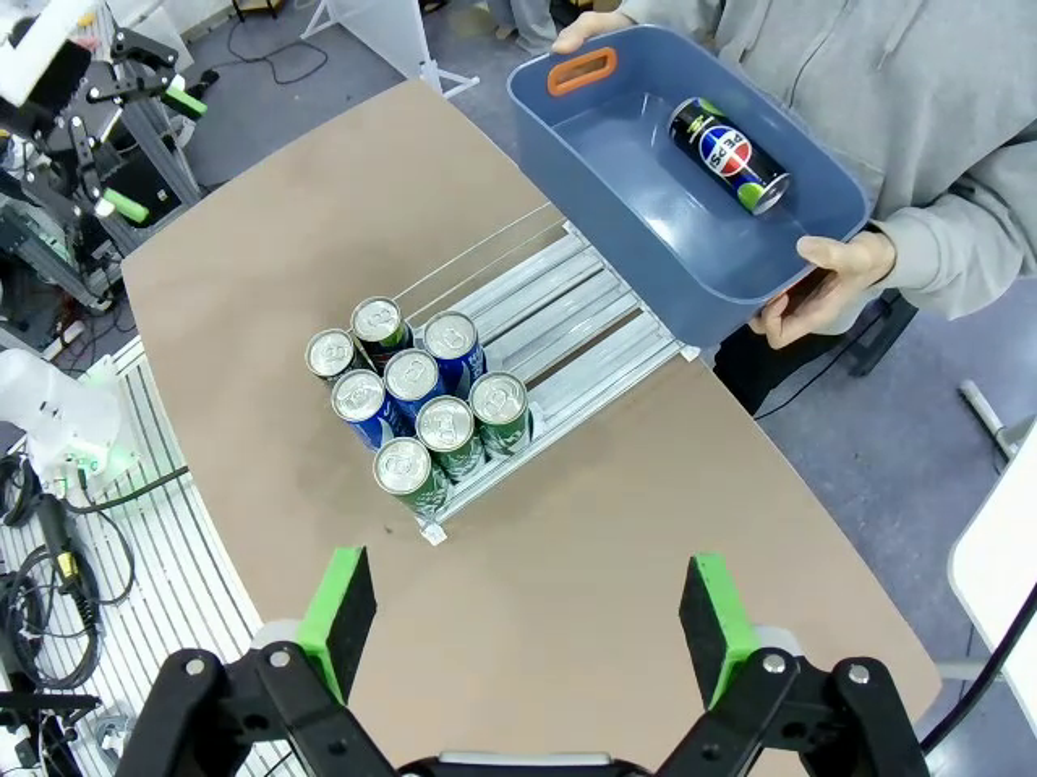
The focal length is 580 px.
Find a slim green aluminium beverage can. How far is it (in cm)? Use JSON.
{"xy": [498, 400], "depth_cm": 51.8}
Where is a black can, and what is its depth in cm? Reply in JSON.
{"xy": [707, 136], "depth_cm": 48.0}
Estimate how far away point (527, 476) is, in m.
0.635
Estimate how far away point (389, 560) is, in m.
0.610
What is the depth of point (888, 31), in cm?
34.5
